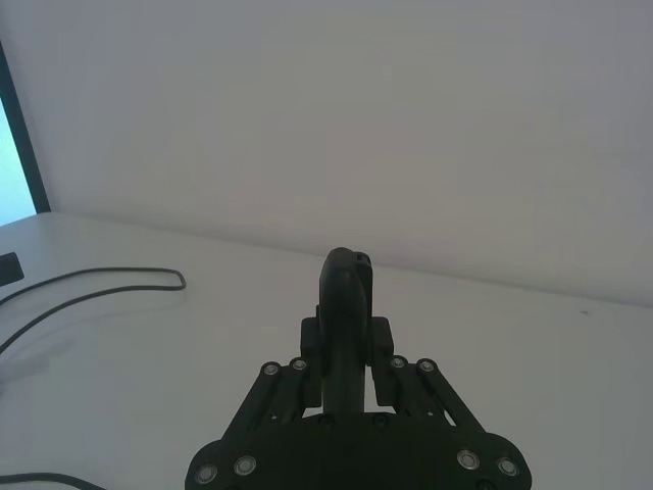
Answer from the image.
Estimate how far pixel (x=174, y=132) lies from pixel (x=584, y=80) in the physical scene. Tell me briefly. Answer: Somewhere around 56.7cm.
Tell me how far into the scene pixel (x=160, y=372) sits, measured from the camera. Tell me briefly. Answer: Roughly 37.6cm.
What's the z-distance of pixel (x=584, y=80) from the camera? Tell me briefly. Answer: Its depth is about 45.0cm.
